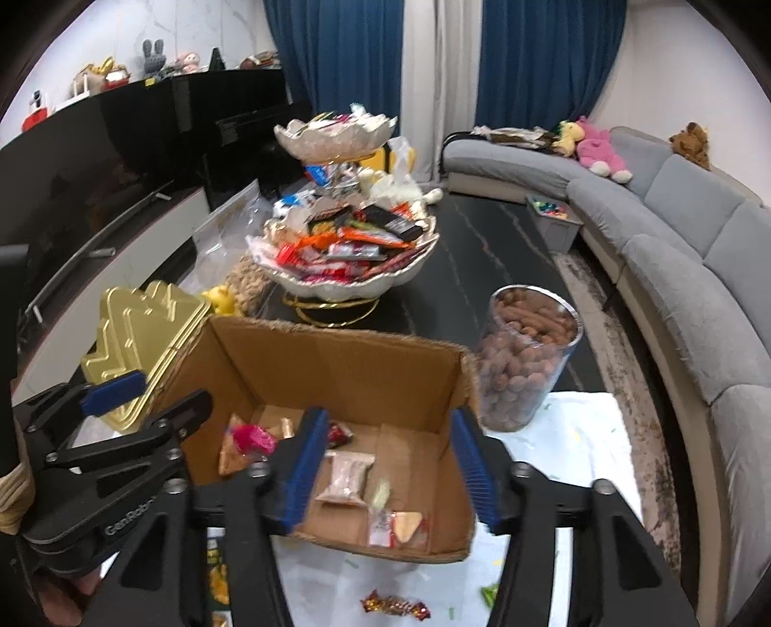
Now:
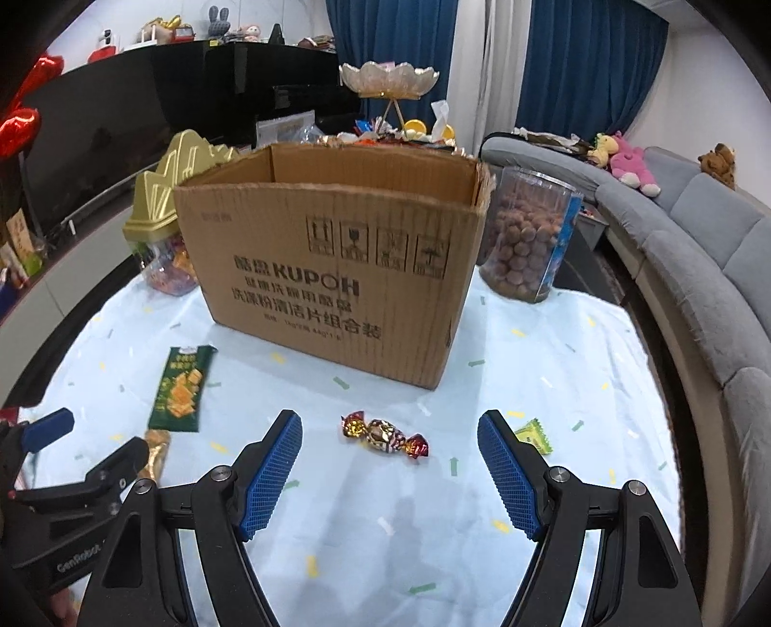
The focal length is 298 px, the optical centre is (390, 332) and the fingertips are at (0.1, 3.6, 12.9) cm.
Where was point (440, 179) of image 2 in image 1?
[418, 367]
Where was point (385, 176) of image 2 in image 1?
[353, 359]
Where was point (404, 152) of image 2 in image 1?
[370, 340]
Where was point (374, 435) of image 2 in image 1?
[388, 609]
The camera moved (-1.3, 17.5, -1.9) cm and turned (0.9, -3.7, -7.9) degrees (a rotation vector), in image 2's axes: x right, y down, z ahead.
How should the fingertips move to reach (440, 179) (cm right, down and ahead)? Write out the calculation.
In image 1: (418, 367)
Lens distortion: too large to triangulate
Estimated depth ≈ 24.7 cm
Right of the camera ≈ 4.7 cm
Down from the camera ≈ -14.1 cm
Offset = (right, down, depth) − fingertips = (4.7, -14.1, 24.7) − (0.1, 3.6, 12.9) = (4.6, -17.7, 11.8) cm
Would closing now pinch that exact spot? no
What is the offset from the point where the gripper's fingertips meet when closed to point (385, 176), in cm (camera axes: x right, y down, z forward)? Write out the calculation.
In image 1: (353, 359)
Lens distortion: too large to triangulate
Estimated depth ≈ 25.9 cm
Right of the camera ≈ -0.4 cm
Down from the camera ≈ -15.0 cm
Offset = (right, down, depth) − fingertips = (-0.4, -15.0, 25.9) − (0.1, 3.6, 12.9) = (-0.5, -18.6, 13.0) cm
Would closing now pinch that exact spot? no
